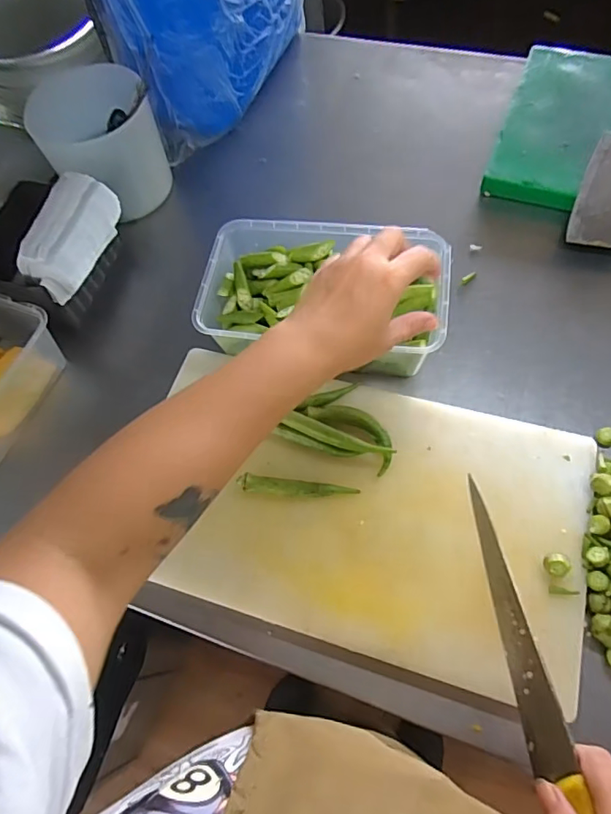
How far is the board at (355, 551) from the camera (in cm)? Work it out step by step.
Endpoints: (152, 576), (580, 677)
Actual span ≈ 40.4 cm
Span in pixels = √((580 - 152)² + (677 - 576)²) = 440 px
Focal length ≈ 510 px
Distance = focal length · actual span / span in pixels = 510 · 40.4 / 440 = 46.8 cm
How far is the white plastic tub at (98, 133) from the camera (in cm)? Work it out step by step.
Endpoints: (72, 68), (124, 223)
Actual span ≈ 20.8 cm
Span in pixels = √((124 - 72)² + (223 - 68)²) = 163 px
Distance = focal length · actual span / span in pixels = 510 · 20.8 / 163 = 65.1 cm
